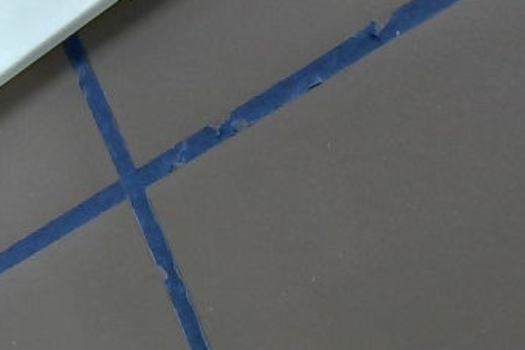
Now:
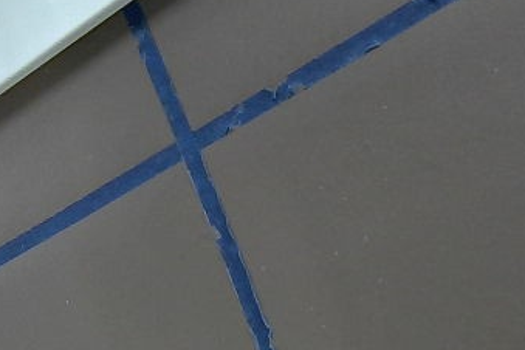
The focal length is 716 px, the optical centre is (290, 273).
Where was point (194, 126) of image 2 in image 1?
[137, 163]
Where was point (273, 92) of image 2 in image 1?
[216, 129]
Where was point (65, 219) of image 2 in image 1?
[10, 258]
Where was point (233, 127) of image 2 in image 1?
[177, 165]
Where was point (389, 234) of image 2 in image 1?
[336, 274]
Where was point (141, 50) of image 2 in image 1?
[82, 86]
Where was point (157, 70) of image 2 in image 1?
[98, 106]
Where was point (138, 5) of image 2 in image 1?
[78, 40]
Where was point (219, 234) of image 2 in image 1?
[165, 274]
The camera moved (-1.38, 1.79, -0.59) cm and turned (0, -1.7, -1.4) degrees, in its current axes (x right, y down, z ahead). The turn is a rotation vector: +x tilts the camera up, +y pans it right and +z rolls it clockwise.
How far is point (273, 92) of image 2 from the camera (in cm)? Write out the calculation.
In image 1: (216, 129)
Lens distortion: small
With the camera's turn undone = (216, 129) rotated by (0, 1.7, 1.4) degrees = (241, 128)
Disparity in y = 128 - 92 = 36 px
Pixels from centre = 128 - 273 = -145 px
Depth = (focal length × move down - pixels from centre × move ahead) / disparity = (716 × 1.79 - (-145) × (-0.59)) / 36 = (1281.64 - 85.55) / 36 = 1196.09 / 36 = 33.2 cm
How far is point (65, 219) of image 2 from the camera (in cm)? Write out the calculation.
In image 1: (10, 258)
Lens distortion: small
With the camera's turn undone = (10, 258) rotated by (0, 1.7, 1.4) degrees = (35, 252)
Disparity in y = 252 - 219 = 33 px
Pixels from centre = 252 - 273 = -21 px
Depth = (focal length × move down - pixels from centre × move ahead) / disparity = (716 × 1.79 - (-21) × (-0.59)) / 33 = (1281.64 - 12.39) / 33 = 1269.25 / 33 = 38.5 cm
